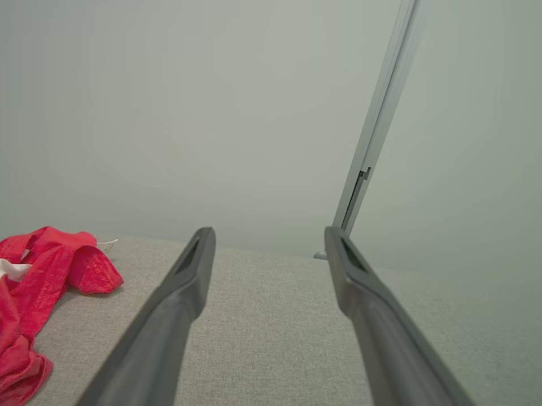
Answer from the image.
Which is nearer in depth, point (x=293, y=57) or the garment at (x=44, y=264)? the garment at (x=44, y=264)
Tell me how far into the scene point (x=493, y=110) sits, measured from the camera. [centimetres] 69.1 centimetres
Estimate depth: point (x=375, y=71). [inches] 25.3 inches
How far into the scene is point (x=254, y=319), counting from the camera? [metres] 0.309 metres
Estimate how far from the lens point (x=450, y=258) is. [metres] 0.846 metres
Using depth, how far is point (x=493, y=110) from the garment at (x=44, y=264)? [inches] 37.3 inches
